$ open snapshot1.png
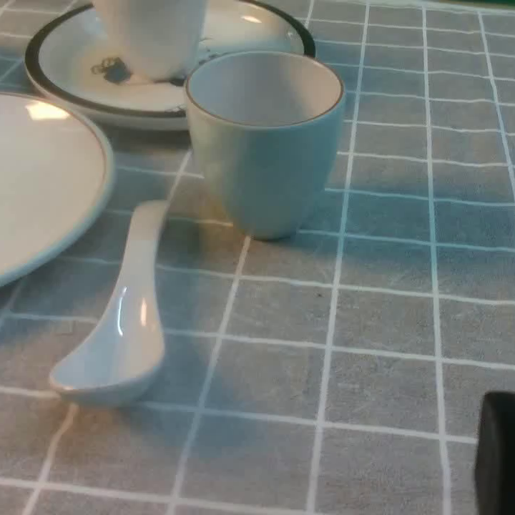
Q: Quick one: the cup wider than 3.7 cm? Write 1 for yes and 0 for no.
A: 1
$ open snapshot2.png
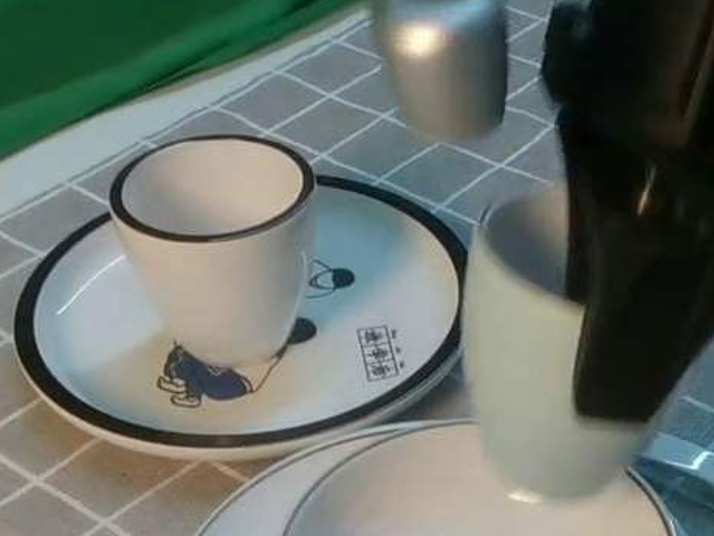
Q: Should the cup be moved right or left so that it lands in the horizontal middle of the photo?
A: Right
